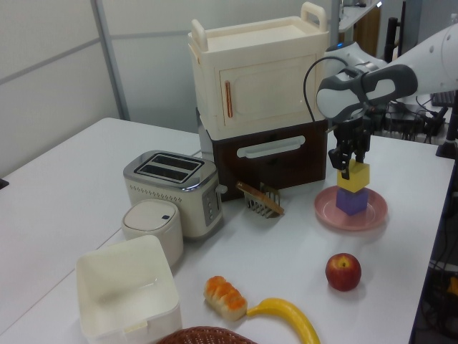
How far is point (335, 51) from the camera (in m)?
0.994
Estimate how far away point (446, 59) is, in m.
0.710
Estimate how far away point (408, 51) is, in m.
0.783
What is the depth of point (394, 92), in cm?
80.0
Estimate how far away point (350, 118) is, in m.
1.067
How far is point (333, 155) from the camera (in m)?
1.124
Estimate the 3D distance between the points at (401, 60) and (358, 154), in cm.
43.7
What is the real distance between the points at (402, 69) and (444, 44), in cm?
7.9
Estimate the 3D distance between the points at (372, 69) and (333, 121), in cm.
19.8
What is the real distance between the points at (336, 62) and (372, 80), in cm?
19.4
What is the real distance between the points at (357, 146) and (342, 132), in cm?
8.1
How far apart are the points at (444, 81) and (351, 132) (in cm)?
36.0
